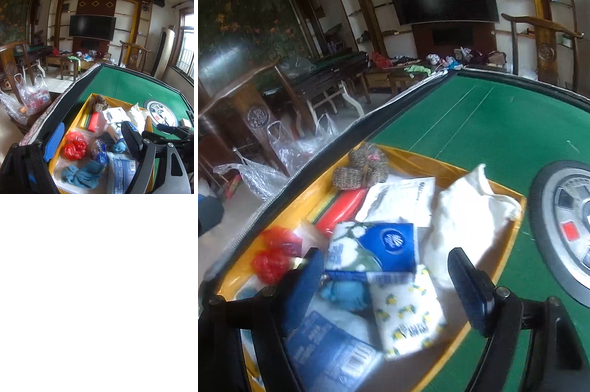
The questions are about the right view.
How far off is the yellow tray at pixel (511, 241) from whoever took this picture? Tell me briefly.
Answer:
Looking through the camera, the yellow tray at pixel (511, 241) is about 137 millimeters away.
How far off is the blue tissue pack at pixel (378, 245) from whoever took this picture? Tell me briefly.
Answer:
Looking through the camera, the blue tissue pack at pixel (378, 245) is about 143 millimeters away.
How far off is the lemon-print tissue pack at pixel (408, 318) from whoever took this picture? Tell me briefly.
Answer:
Looking through the camera, the lemon-print tissue pack at pixel (408, 318) is about 126 millimeters away.
